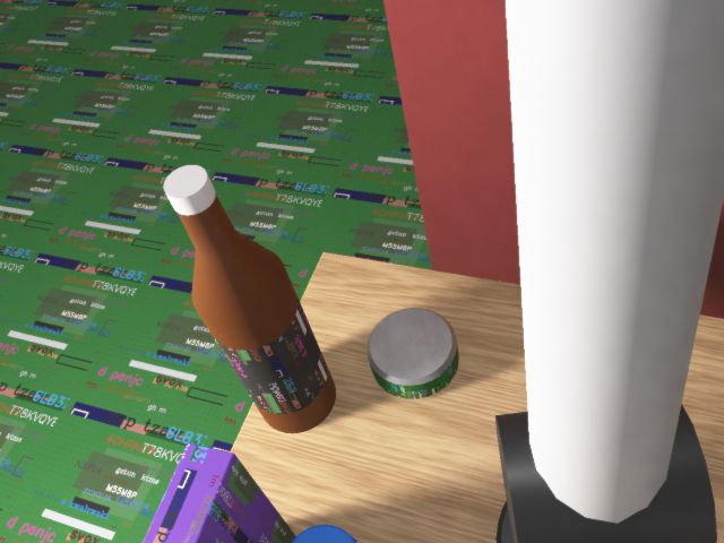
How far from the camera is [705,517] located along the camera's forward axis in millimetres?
433

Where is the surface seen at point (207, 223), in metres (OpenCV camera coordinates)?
(-0.105, -0.033, 0.516)

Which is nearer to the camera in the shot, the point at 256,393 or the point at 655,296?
the point at 655,296

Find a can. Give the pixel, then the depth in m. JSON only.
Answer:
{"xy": [413, 353], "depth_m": 0.702}

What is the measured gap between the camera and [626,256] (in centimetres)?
28.1

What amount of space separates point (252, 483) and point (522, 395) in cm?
26.9

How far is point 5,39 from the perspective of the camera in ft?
8.033

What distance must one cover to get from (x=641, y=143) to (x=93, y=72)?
2.246 metres

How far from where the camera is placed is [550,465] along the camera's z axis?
1.390ft

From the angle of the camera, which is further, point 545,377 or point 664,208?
point 545,377

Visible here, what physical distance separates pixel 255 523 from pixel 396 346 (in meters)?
0.216

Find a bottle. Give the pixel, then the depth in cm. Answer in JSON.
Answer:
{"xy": [252, 310], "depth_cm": 56.6}

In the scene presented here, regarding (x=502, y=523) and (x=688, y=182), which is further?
(x=502, y=523)

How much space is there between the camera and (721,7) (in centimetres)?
21.3

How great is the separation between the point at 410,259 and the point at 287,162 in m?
0.447

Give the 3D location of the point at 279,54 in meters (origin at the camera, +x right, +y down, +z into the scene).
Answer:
(-0.229, -0.604, 2.123)

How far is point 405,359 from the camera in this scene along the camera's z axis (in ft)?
2.296

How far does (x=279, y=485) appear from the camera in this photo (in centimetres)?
68.4

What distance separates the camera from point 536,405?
0.396 meters
